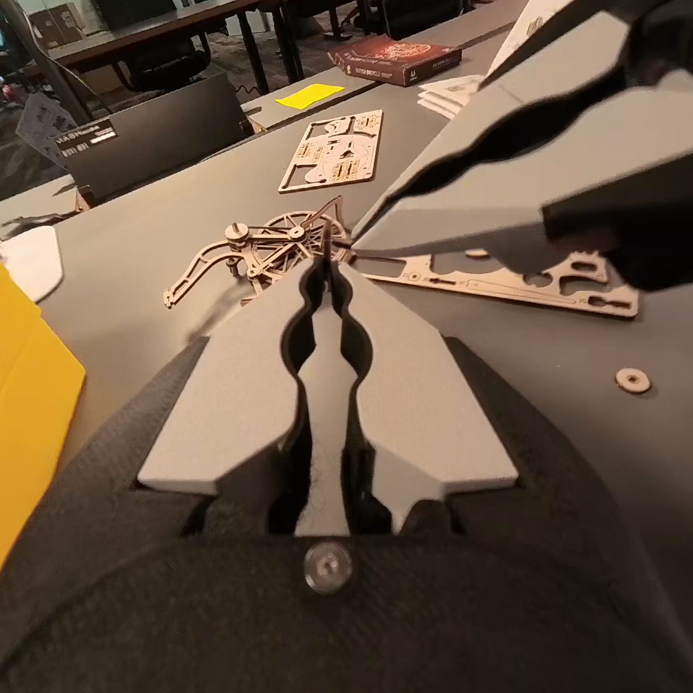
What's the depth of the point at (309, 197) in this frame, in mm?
About 337 mm
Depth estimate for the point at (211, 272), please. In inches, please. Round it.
About 12 in
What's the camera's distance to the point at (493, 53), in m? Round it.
About 0.48 m
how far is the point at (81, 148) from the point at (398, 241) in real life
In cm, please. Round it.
About 57 cm
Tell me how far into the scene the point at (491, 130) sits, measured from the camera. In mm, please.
About 116 mm
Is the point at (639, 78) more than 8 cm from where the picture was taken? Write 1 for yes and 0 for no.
1
